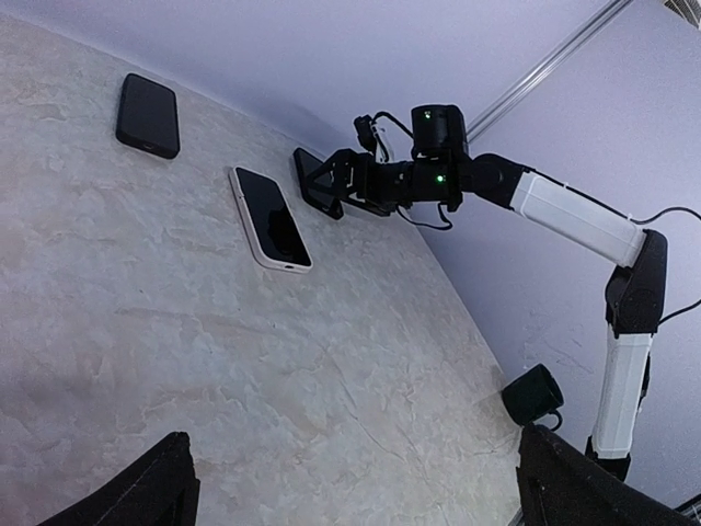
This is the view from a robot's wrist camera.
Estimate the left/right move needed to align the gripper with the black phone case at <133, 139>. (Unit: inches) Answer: Roughly 8.7 in left for the black phone case at <133, 139>.
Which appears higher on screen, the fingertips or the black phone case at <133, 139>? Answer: The black phone case at <133, 139> is higher in the photo.
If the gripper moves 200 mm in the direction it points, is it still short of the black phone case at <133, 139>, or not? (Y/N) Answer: Y
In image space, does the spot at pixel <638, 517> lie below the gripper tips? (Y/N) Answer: Y.
